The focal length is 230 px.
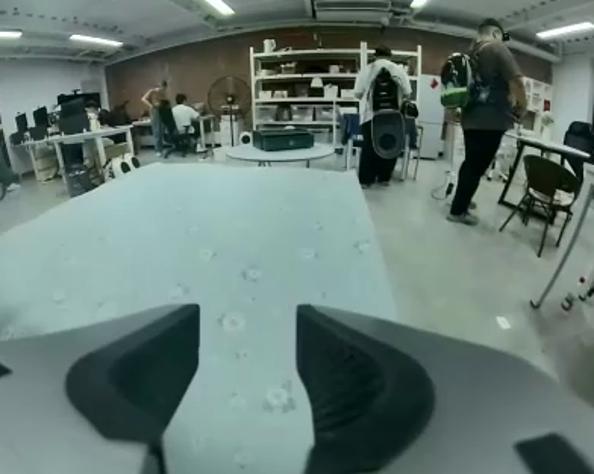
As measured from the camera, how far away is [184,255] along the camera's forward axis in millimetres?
303

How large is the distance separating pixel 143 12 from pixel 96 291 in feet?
16.593

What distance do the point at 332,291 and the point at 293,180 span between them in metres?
0.384

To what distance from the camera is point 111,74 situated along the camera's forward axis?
3.893 meters

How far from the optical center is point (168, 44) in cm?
348.9

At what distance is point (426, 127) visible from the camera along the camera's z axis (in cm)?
374.5

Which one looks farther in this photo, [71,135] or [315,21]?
[315,21]

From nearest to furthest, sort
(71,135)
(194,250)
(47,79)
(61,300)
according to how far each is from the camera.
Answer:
(61,300) → (194,250) → (71,135) → (47,79)

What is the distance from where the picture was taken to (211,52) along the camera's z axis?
12.148 ft

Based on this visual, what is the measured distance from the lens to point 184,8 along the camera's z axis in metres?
2.270

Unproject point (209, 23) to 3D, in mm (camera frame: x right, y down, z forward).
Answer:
(-1523, -4134, 3023)

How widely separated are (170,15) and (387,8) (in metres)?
3.991

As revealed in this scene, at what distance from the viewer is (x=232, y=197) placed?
1.595ft

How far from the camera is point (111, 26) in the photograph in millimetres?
2308

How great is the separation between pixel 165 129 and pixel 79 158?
171.9 centimetres

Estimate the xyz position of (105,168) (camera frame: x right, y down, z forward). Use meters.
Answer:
(-2.167, -0.712, 1.946)

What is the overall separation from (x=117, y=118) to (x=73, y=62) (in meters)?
3.198

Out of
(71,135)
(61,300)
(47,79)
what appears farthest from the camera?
(47,79)

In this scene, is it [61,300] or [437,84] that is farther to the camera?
[437,84]

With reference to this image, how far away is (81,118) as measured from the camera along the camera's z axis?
1756 millimetres

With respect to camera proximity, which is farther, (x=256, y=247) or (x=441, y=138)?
(x=441, y=138)

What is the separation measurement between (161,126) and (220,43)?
2.296 meters

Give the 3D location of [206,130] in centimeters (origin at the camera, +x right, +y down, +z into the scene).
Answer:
(-203.8, -243.7, 460.3)
